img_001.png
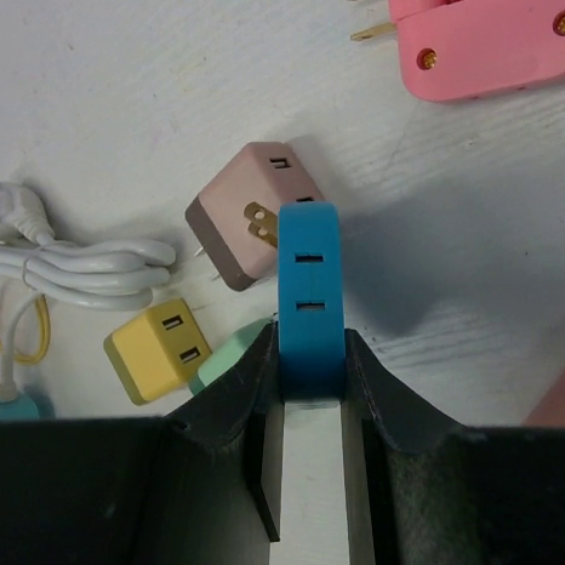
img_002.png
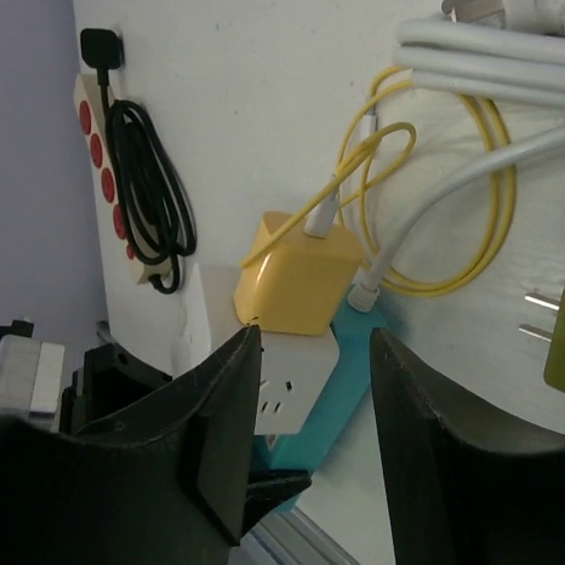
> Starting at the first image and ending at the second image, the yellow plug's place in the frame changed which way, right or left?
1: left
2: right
2
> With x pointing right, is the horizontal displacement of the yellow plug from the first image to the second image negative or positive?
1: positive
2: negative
1
